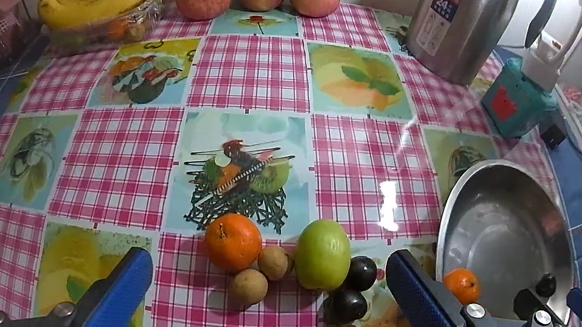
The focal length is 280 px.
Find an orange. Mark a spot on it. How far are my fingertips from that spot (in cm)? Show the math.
Where the fingertips would meet: at (266, 240), depth ≈ 13.1 cm
Orange: at (233, 240), depth ≈ 17.5 cm
Forward = object depth - fingertip depth = 17.5 - 13.1 = 4.4 cm
Right of the fingertips ≈ -2.2 cm
Down from the fingertips ≈ 1.2 cm
Distance = √(forward² + right² + down²) = √(4.4² + (-2.2)² + 1.2²) = 5.1 cm
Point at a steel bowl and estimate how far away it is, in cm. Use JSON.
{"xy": [502, 229], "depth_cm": 21.5}
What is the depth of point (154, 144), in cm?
24.5
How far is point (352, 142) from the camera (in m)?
0.256
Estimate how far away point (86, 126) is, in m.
0.251
